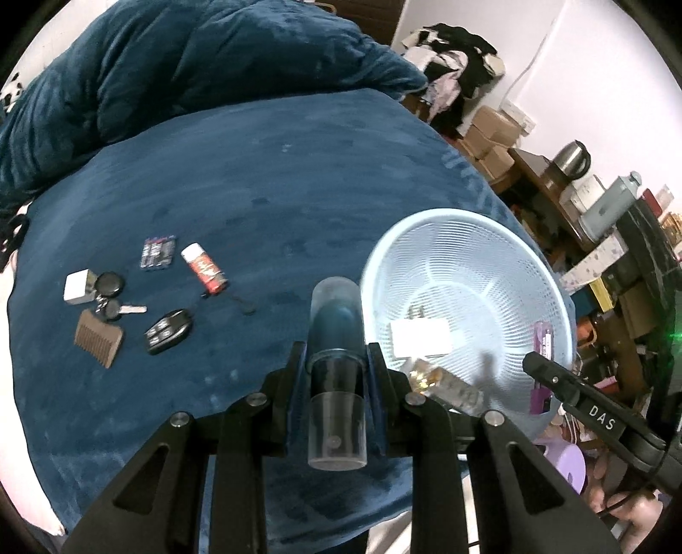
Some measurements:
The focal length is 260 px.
Prompt: Depth of the spot at pixel <466, 110> from the viewer (cm)? Use a full sentence.
Response: From the lens, the spot at pixel <466, 110> is about 134.8 cm away.

Prompt: Given 10 cm, is the red tube at <203, 269> nearer the camera than that?
Response: no

Prompt: What's the distance from my viewpoint to the white plug adapter at <420, 341> (cm)? Use a full sentence.
Response: The z-distance from the camera to the white plug adapter at <420, 341> is 25.6 cm.

Prompt: Does the camera see the spot at pixel <460, 272> from a shorter distance than the car key fob at <169, 331>?
Response: no

Prompt: Please report the distance between the lens and the spot at pixel <307, 307>. Report lengths in cm. Use a full sentence.
Response: In this image, the depth of the spot at pixel <307, 307> is roughly 27.6 cm.

